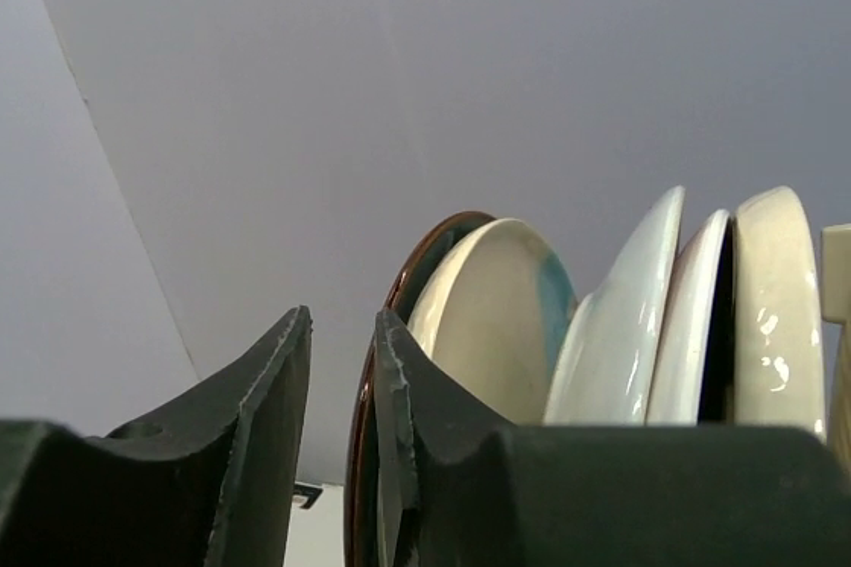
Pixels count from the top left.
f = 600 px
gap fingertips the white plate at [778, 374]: 4 in
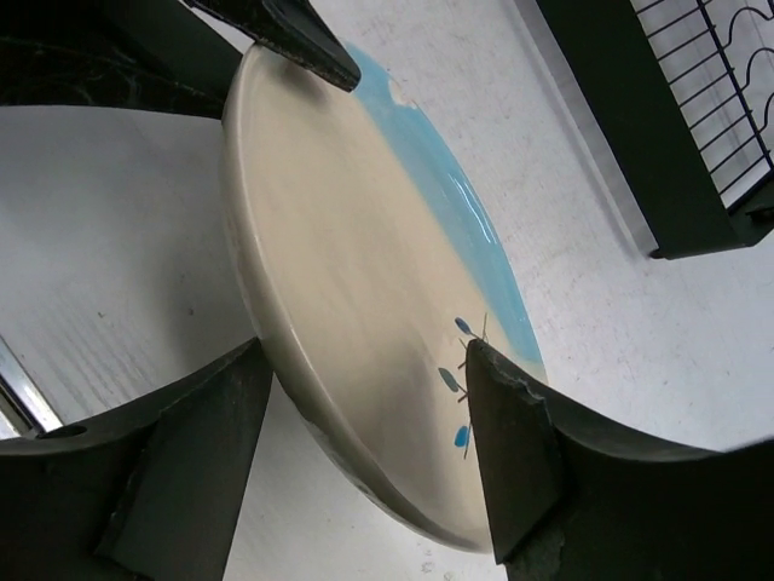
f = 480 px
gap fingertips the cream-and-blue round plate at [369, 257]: 1 in
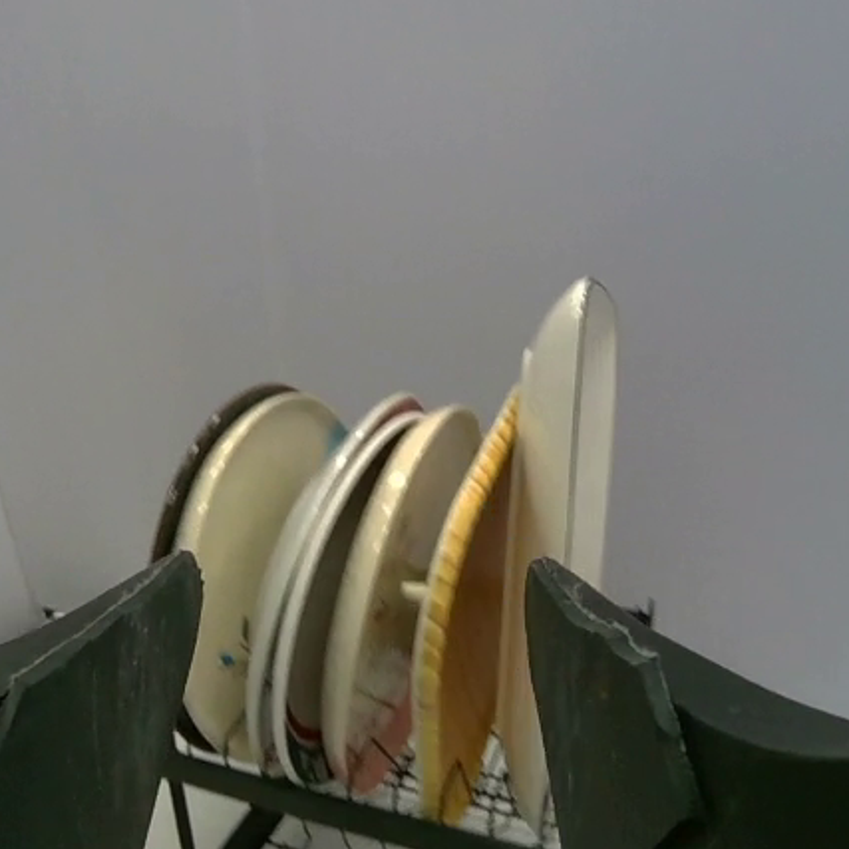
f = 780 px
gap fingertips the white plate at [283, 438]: 11 in
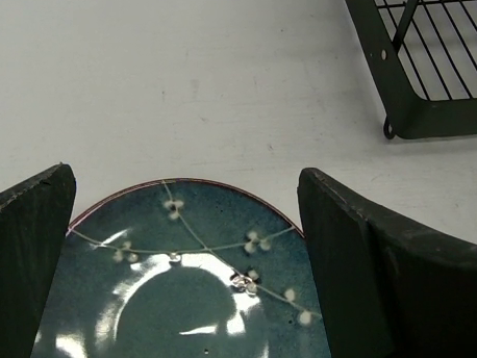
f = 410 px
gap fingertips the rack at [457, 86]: 13 in
